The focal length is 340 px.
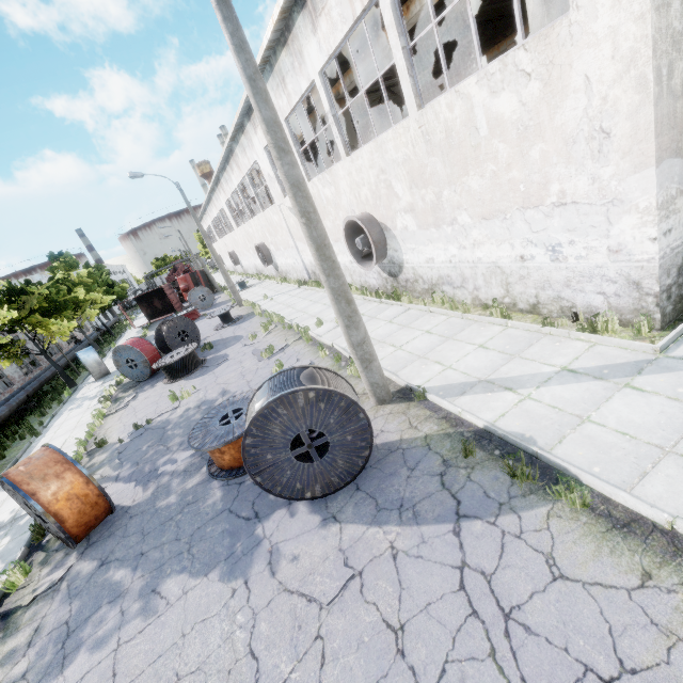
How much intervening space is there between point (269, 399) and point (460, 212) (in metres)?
7.08

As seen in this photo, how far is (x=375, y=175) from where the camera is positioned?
11.2m

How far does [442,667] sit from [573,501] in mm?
2340

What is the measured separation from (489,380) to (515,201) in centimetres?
396

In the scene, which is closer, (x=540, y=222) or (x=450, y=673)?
(x=450, y=673)

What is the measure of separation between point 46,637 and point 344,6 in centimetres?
1460

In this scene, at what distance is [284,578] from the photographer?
475cm

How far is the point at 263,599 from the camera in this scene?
181 inches

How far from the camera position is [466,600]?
12.2ft

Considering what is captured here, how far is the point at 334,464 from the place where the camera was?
5.62m

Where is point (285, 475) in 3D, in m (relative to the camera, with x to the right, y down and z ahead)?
(-0.90, 2.15, 5.49)

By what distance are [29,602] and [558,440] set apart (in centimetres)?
946

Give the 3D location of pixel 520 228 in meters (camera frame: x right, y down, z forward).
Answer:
(4.01, -2.53, 7.66)

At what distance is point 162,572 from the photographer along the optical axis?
5676 millimetres

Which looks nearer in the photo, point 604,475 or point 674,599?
point 674,599

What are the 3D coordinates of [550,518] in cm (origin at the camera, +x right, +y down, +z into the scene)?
(253, 214, 414)

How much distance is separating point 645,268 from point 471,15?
573cm

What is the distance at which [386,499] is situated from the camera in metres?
5.27

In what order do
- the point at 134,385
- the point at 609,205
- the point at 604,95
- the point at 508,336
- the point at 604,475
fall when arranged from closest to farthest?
the point at 604,475 → the point at 604,95 → the point at 609,205 → the point at 508,336 → the point at 134,385

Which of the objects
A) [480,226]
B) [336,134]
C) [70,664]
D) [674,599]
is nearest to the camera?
[674,599]

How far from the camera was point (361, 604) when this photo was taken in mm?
4086

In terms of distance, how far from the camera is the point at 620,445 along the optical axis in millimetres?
4621
